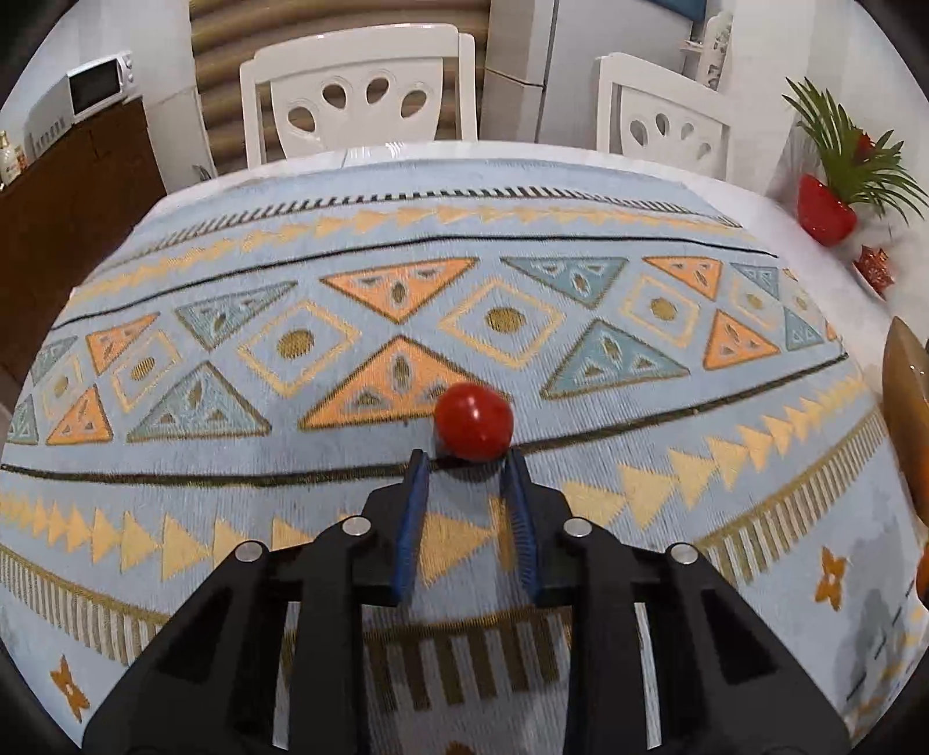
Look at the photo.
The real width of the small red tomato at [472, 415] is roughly 2.7 centimeters.
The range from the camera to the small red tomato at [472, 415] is 11.3 centimeters.
